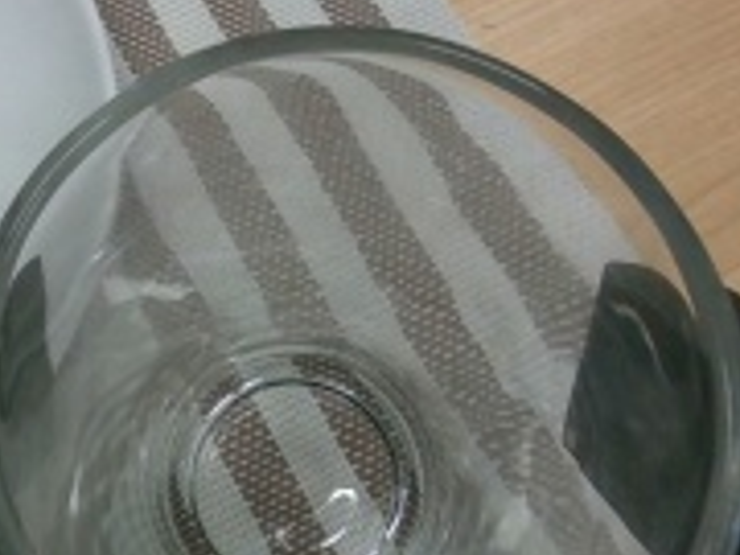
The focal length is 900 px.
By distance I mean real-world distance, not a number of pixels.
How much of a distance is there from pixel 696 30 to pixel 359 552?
14.1 cm

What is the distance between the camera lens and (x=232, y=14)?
0.677ft

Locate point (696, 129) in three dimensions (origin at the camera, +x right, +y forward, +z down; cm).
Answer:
(7.1, 21.0, -3.3)

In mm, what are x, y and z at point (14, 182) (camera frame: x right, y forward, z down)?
(-75, 180, -20)

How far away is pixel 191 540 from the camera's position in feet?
0.541

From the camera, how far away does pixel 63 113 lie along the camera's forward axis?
18.1 cm

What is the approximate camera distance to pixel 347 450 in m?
0.174

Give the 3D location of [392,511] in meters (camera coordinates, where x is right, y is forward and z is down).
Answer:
(0.004, 0.170, 0.044)

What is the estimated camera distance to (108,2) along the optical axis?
0.204 meters

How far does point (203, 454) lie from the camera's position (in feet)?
0.559

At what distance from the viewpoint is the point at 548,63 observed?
0.692 ft

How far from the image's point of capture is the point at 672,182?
0.205 metres

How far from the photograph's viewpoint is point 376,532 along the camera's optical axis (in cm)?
16.9
